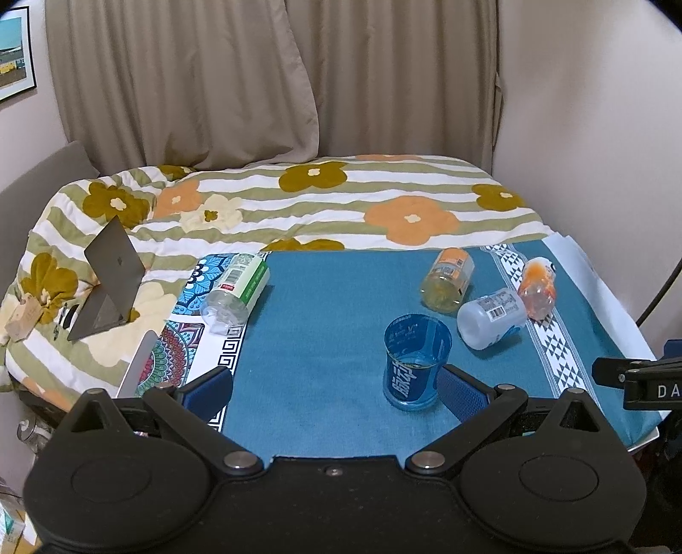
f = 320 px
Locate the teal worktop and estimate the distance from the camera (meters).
(x=319, y=324), 0.422 m

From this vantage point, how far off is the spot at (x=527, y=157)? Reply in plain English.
Depth: 1.011 m.

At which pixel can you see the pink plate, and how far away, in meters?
The camera can't see the pink plate from here.

